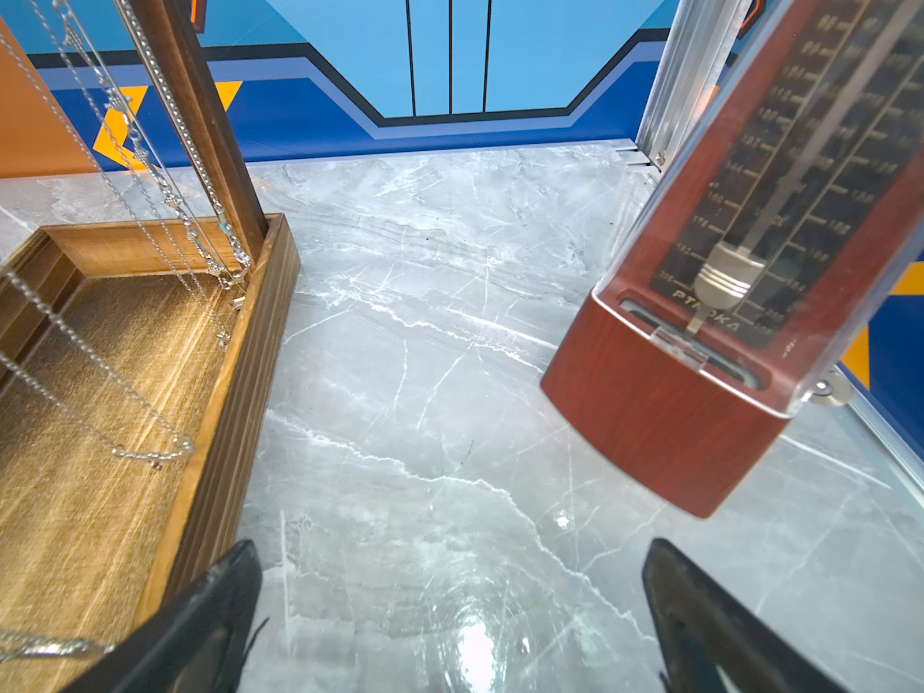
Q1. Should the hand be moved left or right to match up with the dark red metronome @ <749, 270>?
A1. Right

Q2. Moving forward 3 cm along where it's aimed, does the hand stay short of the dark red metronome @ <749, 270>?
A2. Yes

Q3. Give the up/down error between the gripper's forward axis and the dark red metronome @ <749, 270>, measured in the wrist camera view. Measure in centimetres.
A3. Up: 5.1 cm

